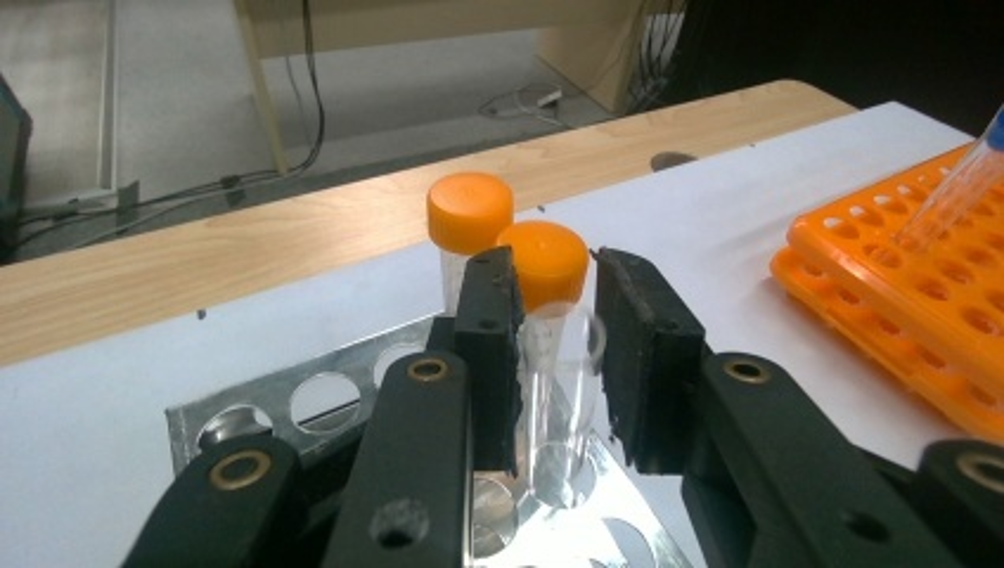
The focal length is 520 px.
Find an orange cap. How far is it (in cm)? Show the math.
Position in the image: (470, 199)
Endpoints: (427, 214), (512, 214)
Size in the image = 512 - 427 = 85 px
True size ≈ 1.8 cm
Depth = focal length × true size / size in the image = 520 × 1.8 / 85 = 11.0 cm
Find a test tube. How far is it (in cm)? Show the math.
Position in the image: (976, 171)
Endpoints: (947, 173), (980, 200)
Size in the image = √((980 - 947)² + (200 - 173)²) = 43 px
True size ≈ 1.9 cm
Depth = focal length × true size / size in the image = 520 × 1.9 / 43 = 23.0 cm
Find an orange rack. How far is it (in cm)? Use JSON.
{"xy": [910, 301], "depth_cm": 22.2}
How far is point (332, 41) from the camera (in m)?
1.32
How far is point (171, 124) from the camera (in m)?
1.66
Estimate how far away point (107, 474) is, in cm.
19.5
